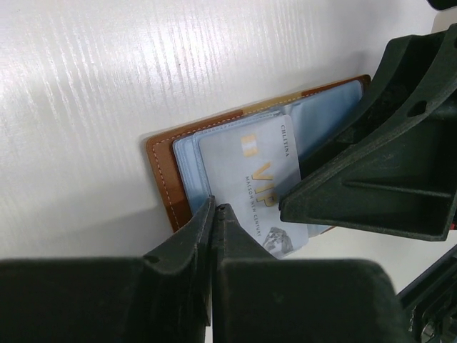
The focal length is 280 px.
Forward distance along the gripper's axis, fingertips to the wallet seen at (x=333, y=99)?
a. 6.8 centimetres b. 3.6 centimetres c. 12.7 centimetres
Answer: a
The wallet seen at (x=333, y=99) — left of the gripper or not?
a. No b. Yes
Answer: a
